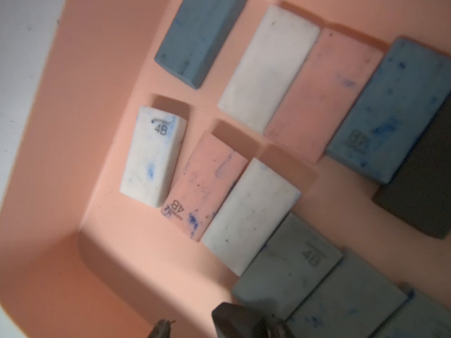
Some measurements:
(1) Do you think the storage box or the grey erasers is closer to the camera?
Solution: The grey erasers
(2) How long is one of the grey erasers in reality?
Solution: 40 mm
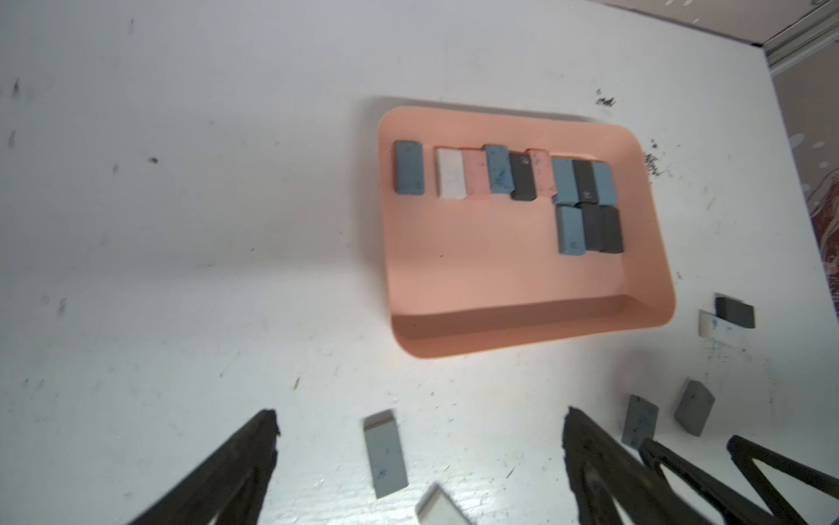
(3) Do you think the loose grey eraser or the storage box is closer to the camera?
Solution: The loose grey eraser
